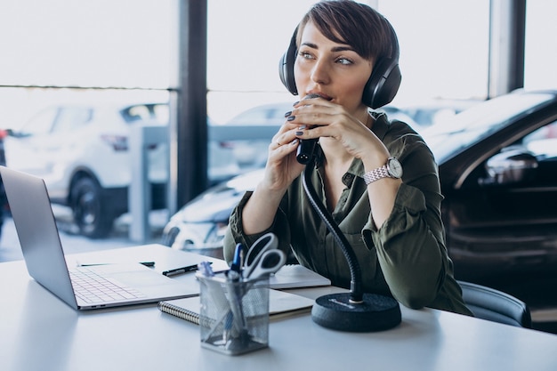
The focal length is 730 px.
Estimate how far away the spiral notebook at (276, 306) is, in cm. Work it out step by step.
Edge pixels: (166, 313), (311, 299)
Physical span across the line of sight ≈ 27.2 cm
Span in the image = √((311 - 166)² + (313 - 299)²) = 146 px
Distance = focal length × physical span / span in the image = 730 × 27.2 / 146 = 136.0 cm
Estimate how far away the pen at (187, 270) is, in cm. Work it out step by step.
Edge pixels: (162, 274), (212, 264)
Physical span across the line of sight ≈ 12.0 cm
Span in the image = √((212 - 162)² + (274 - 264)²) = 51 px
Distance = focal length × physical span / span in the image = 730 × 12.0 / 51 = 171.8 cm
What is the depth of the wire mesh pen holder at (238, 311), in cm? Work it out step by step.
Edge pixels: (227, 277), (227, 354)
Physical span across the line of sight ≈ 12.1 cm
Span in the image = 354 - 277 = 77 px
Distance = focal length × physical span / span in the image = 730 × 12.1 / 77 = 114.7 cm
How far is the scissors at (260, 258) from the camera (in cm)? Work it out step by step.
Edge pixels: (264, 234), (264, 275)
Physical span across the line of sight ≈ 6.4 cm
Span in the image = 275 - 234 = 41 px
Distance = focal length × physical span / span in the image = 730 × 6.4 / 41 = 114.0 cm
